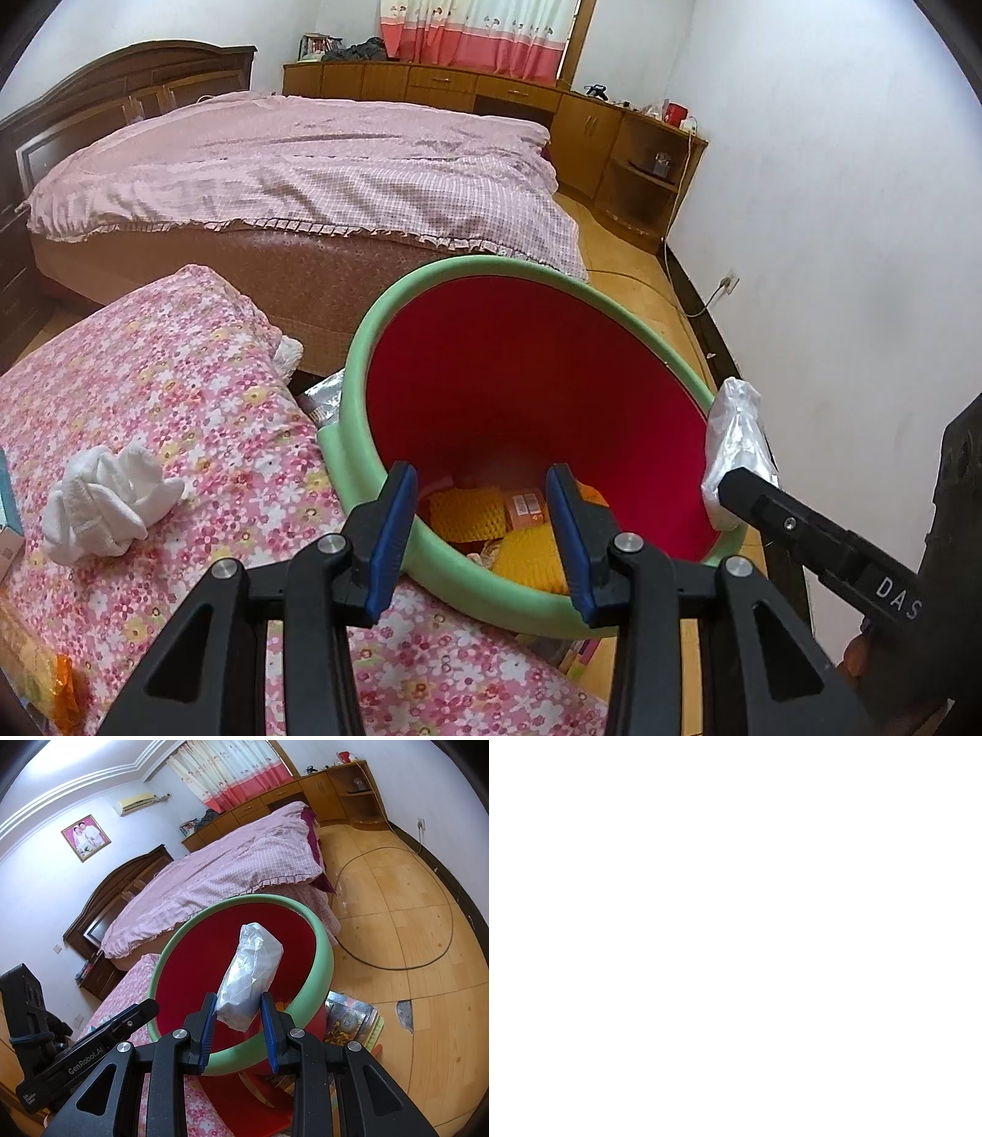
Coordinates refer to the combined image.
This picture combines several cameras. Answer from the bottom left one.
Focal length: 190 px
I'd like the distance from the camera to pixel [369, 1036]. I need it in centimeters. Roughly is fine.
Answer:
The depth is 27 centimeters.
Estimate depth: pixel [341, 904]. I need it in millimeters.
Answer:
I'd estimate 992 millimeters.
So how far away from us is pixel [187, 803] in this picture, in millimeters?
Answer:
It's 2660 millimeters away.
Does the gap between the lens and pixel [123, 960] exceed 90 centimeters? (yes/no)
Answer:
yes
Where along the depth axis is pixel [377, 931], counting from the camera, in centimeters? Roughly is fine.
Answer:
74 centimeters from the camera.
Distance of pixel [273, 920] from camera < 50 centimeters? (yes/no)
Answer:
yes
